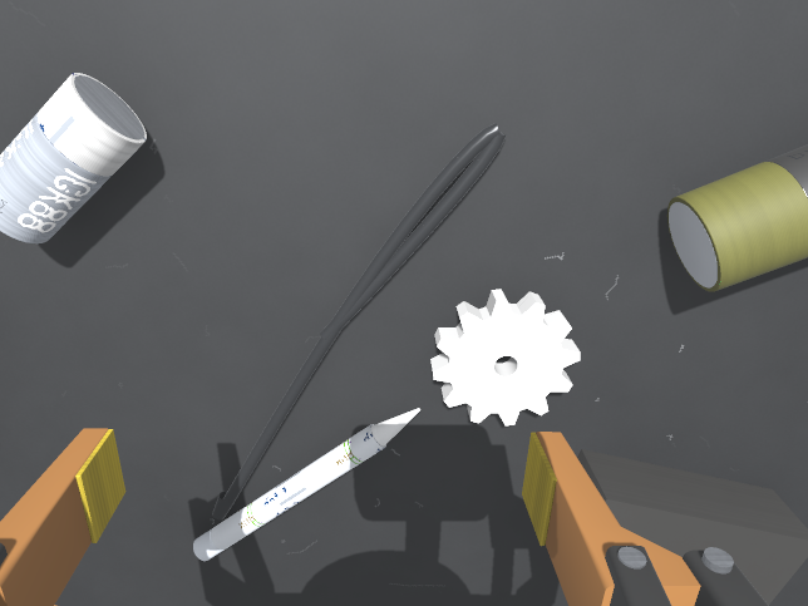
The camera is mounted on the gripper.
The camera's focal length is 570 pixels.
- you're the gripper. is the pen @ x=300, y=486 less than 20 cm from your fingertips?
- yes
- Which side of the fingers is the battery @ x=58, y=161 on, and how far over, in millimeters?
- left: 79 mm
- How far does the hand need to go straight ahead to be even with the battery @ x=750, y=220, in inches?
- 1.9 in
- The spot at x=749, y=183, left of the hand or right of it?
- right
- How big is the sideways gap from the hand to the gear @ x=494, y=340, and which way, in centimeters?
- right: 5.7 cm
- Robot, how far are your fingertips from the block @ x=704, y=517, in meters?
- 0.165 m
